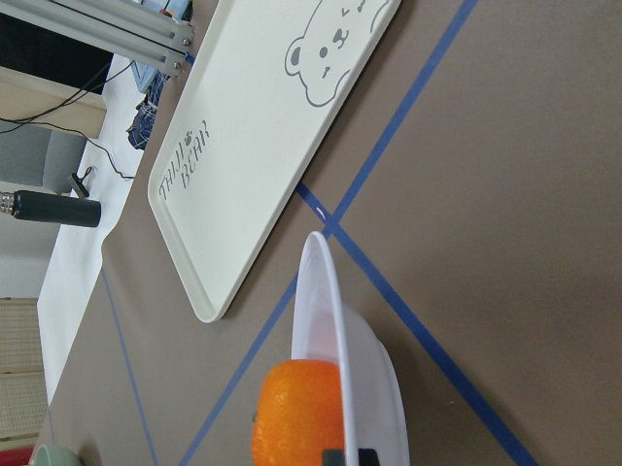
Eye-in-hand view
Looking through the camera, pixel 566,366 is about 0.219 m away.
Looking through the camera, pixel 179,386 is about 0.512 m away.
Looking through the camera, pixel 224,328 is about 0.457 m away.
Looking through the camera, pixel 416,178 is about 0.299 m away.
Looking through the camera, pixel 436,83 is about 0.296 m away.
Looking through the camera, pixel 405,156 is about 0.308 m away.
